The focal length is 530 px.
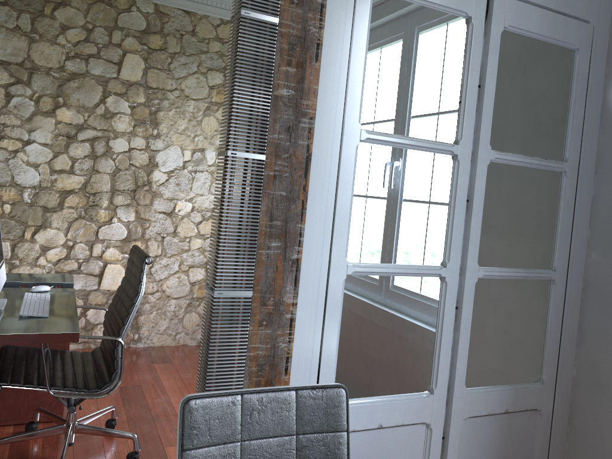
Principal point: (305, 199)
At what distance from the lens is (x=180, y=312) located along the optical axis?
176 inches

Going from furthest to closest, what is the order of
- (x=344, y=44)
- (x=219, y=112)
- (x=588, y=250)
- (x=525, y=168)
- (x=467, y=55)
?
1. (x=219, y=112)
2. (x=588, y=250)
3. (x=525, y=168)
4. (x=467, y=55)
5. (x=344, y=44)

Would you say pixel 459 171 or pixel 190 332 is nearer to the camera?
pixel 459 171

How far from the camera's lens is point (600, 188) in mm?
2135

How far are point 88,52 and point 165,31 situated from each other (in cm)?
63

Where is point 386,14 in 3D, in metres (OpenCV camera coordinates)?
(0.26, -0.60, 1.72)

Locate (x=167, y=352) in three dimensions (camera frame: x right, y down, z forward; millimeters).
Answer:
(-1115, 1228, 4263)

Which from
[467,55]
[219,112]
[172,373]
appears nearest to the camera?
[467,55]

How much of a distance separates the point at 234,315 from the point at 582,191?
1.50m

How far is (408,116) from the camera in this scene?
1775mm

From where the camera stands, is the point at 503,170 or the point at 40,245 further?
the point at 40,245

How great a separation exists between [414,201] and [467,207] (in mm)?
244

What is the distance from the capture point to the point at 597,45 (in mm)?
2123

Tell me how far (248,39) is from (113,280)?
323 cm

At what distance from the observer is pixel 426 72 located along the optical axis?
1.80 m

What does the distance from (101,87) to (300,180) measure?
306cm

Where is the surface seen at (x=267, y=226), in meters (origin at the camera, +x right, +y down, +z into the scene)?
(-0.11, 0.08, 1.56)

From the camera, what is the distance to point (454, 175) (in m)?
1.87

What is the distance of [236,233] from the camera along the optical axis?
1.51 metres

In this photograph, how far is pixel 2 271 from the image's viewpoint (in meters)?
2.57

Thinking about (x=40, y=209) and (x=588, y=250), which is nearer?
(x=588, y=250)

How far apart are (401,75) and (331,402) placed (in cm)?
105

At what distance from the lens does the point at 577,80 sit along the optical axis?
209 cm
